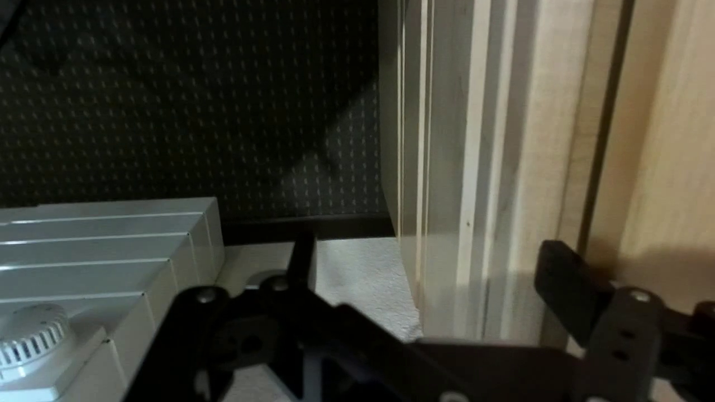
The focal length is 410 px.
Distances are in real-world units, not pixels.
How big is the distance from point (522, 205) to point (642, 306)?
5.6cm

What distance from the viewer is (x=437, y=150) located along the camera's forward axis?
0.971ft

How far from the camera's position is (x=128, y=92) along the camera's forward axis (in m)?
0.810

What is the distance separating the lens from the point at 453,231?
0.845ft

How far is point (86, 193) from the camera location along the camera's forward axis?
0.884 meters

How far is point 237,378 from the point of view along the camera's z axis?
521mm

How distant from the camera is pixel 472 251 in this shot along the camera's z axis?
8.83 inches

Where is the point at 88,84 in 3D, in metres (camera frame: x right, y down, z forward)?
(-0.526, -0.232, 0.802)

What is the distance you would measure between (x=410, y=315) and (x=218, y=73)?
0.582 m

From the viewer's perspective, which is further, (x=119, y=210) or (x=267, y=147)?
(x=267, y=147)

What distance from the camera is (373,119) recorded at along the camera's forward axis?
2.776ft

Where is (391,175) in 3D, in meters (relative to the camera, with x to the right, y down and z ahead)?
(0.051, -0.041, 0.606)

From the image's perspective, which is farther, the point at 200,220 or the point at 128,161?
the point at 128,161

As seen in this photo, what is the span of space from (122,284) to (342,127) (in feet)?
1.687

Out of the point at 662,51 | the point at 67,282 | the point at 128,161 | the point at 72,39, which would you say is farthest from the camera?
the point at 128,161

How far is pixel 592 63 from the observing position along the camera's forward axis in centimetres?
13.9

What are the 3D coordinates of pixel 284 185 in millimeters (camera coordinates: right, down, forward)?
(-159, -38, 897)

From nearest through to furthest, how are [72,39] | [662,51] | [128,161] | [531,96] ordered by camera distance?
[662,51] < [531,96] < [72,39] < [128,161]

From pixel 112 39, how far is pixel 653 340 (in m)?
0.927

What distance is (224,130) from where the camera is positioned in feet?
2.776

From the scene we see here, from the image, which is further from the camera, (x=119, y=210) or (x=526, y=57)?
(x=119, y=210)

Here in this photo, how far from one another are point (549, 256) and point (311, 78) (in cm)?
73.0

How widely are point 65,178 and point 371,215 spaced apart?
2.160ft
